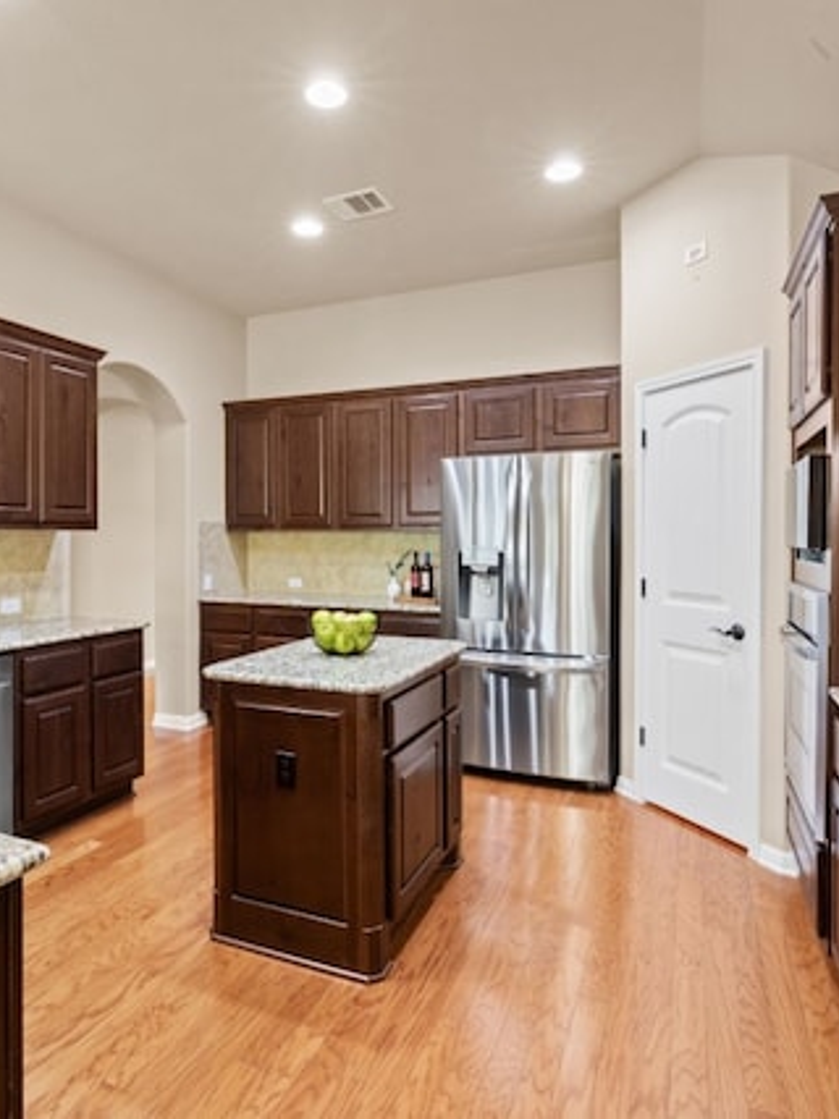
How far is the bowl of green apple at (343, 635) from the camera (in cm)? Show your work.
Edges: (310, 627), (378, 627)
Real size ≈ 25.1 cm
Size in pixels = 378 − 310 = 68 px
Focal length ≈ 730 px
Distance from the camera = focal length × real size ÷ size in pixels = 730 × 25.1 ÷ 68 = 269.5 cm
